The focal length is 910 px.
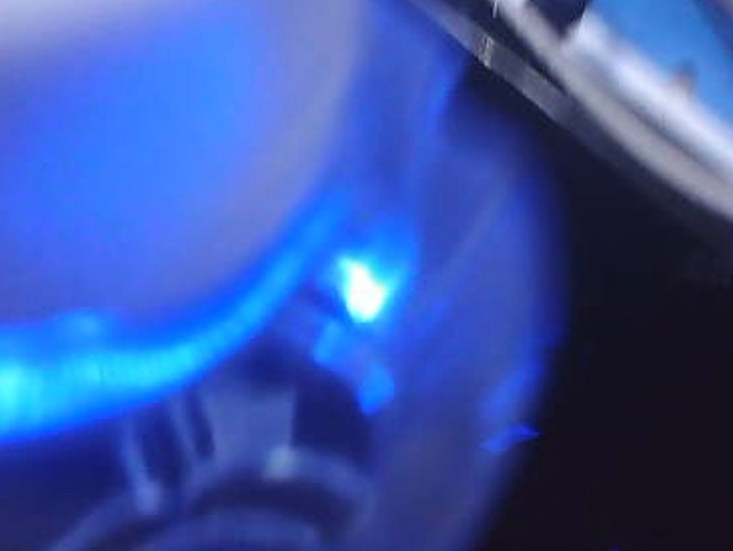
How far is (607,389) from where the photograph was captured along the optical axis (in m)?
0.216

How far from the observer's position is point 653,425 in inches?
8.36

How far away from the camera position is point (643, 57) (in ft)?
1.049

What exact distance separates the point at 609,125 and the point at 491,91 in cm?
3.5

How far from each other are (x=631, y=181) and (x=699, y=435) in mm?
74

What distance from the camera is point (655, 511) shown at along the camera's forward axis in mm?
201

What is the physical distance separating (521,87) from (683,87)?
0.242 feet

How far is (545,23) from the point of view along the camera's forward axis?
0.971 feet

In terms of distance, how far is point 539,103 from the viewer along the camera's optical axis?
0.878 feet

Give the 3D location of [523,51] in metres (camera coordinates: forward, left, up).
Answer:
(0.281, -0.049, 0.070)

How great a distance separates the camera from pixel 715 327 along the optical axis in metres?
0.228

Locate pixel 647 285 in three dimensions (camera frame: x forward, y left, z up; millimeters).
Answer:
(234, -71, -2)

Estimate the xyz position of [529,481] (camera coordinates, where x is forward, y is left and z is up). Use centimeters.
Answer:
(20.2, -3.5, -4.4)

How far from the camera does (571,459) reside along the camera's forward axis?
0.676ft

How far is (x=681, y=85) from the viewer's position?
31.1 cm
